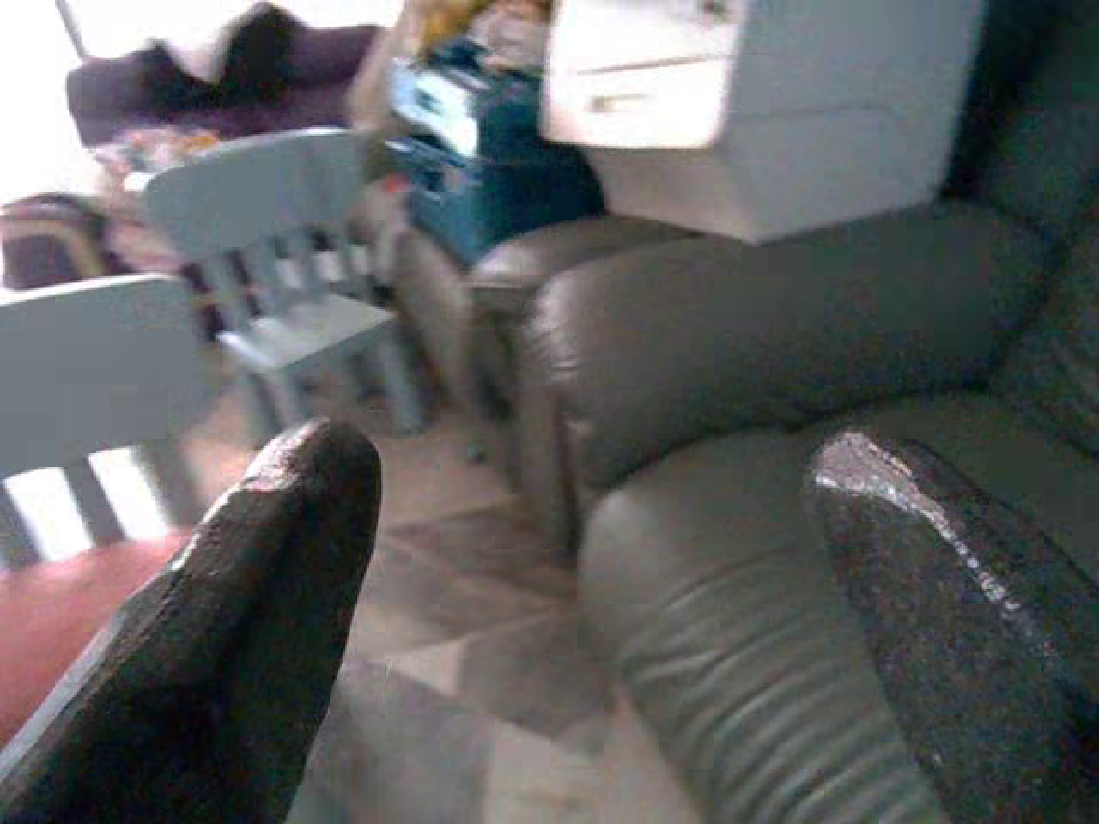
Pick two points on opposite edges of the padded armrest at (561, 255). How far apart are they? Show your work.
Physical size ≈ 24.0 cm
Endpoints: (474, 297), (637, 220)
Apparent size = √((637 - 474)² + (297 - 220)²) = 180 px
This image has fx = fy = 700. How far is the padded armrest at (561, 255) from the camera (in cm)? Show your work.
Distance = focal length · physical size / apparent size = 700 · 24.0 / 180 = 93.3 cm
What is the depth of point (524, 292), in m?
0.858
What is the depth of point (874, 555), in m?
0.083
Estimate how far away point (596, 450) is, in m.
0.680
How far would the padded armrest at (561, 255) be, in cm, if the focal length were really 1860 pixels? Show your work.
Distance = focal length · physical size / apparent size = 1860 · 24.0 / 180 = 248.0 cm
